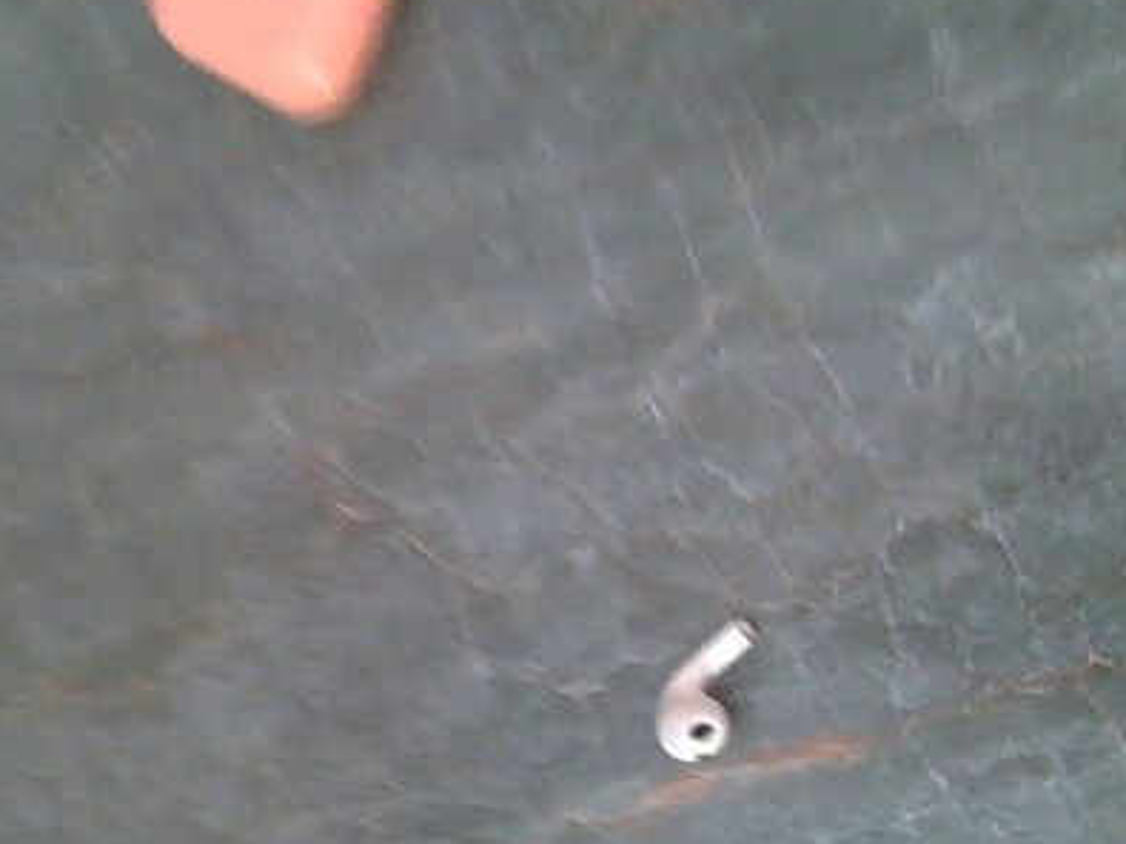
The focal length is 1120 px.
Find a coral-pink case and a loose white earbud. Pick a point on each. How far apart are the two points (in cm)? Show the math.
Coral-pink case: pixel (272, 9), depth ≈ 24.8 cm
Loose white earbud: pixel (702, 700), depth ≈ 24.7 cm
Offset in the image plane ≈ 18.2 cm
Depth offset = 24.8 - 24.7 = 0.1 cm
Total distance = √(offset in the image plane² + depth offset²) = √(18.2² + 0.1²) = 18.2 cm
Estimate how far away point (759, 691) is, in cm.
24.3
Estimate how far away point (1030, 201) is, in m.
0.206
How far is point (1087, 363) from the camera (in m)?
0.206
